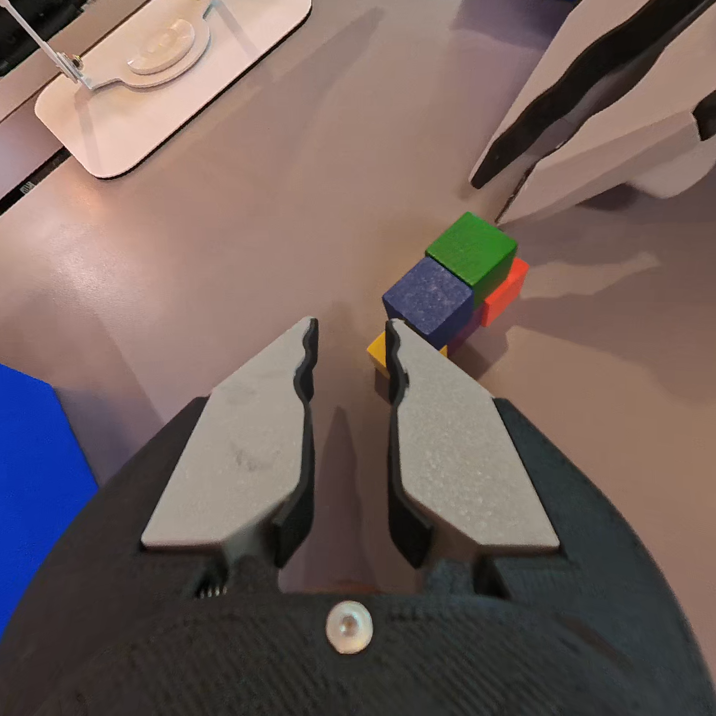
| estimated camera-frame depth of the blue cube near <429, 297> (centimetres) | 14.6 |
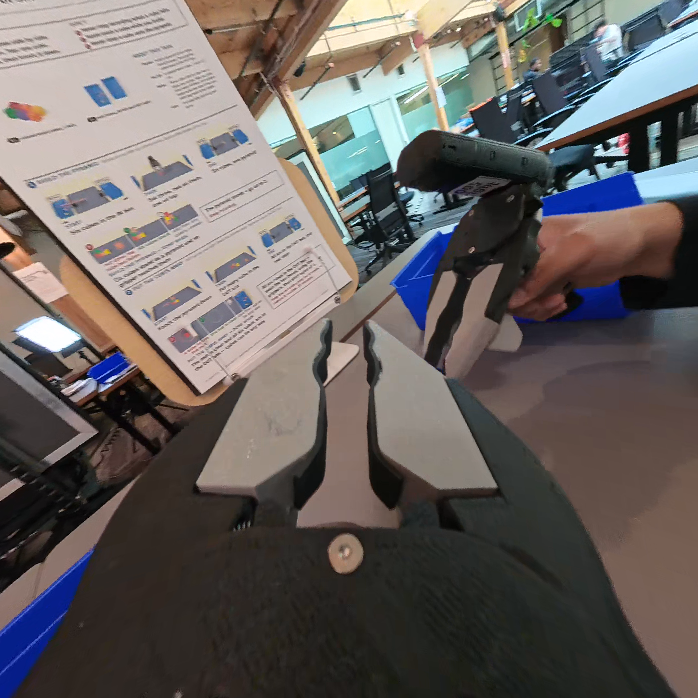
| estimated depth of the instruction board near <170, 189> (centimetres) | 36.2 |
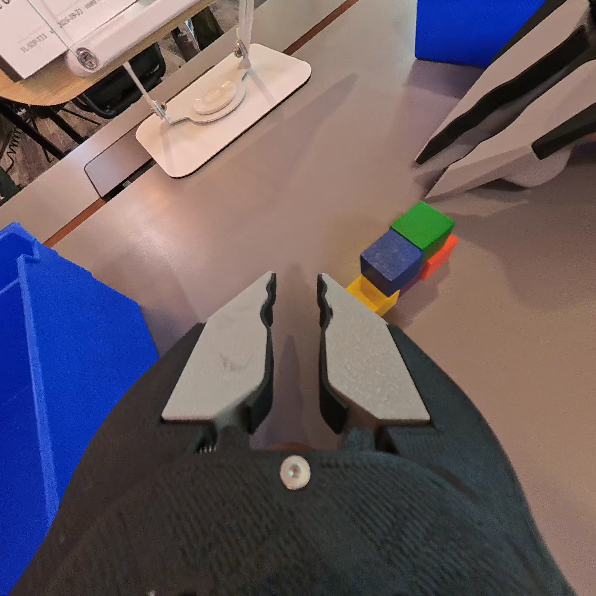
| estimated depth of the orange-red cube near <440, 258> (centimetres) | 16.2 |
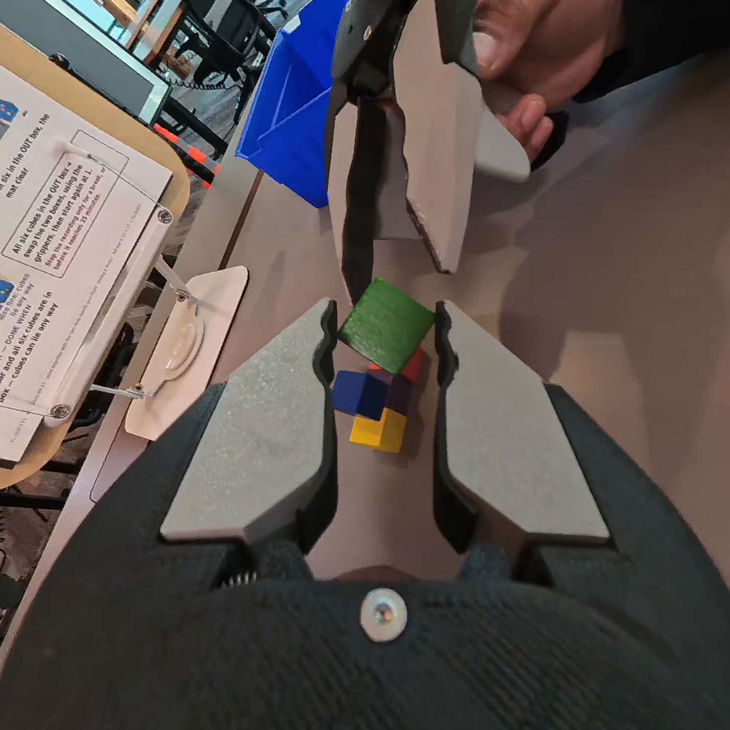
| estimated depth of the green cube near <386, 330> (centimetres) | 13.1 |
